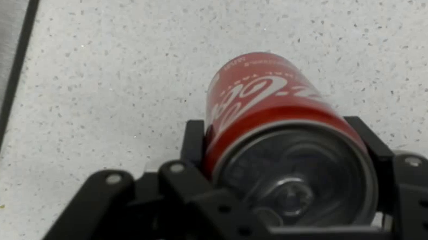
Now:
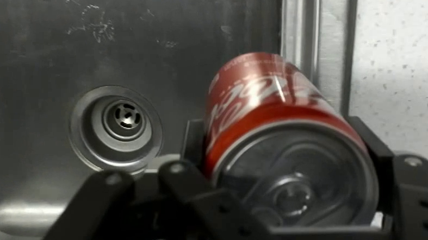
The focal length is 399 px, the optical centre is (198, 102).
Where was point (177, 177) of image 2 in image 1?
on the gripper
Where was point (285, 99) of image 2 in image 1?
moved
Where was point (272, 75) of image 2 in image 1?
moved
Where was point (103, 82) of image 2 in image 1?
out of view
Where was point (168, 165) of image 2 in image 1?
on the gripper
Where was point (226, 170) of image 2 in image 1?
moved
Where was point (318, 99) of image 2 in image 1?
moved
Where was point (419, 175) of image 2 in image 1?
on the gripper
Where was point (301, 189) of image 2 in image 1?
moved
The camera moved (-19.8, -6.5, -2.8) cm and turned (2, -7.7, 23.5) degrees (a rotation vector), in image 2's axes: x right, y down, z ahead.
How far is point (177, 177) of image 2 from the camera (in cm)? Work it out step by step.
In image 1: it moves with the camera, so can't triangulate
Estimated depth ≈ 11.9 cm
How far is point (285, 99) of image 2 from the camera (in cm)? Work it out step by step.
In image 1: it moved, so can't triangulate
Estimated depth ≈ 13.5 cm
